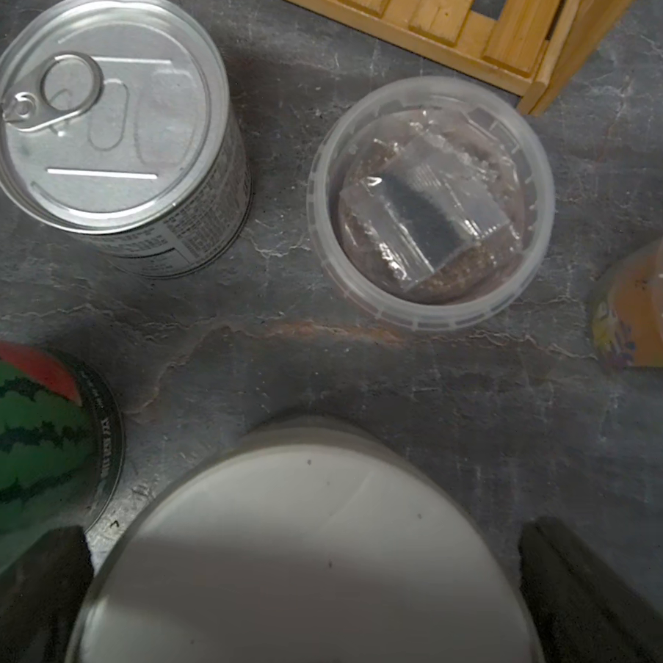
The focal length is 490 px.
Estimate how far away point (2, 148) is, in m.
0.152
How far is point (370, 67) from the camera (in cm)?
22.0
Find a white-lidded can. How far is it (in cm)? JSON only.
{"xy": [114, 144], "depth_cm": 15.3}
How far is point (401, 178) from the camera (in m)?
0.147
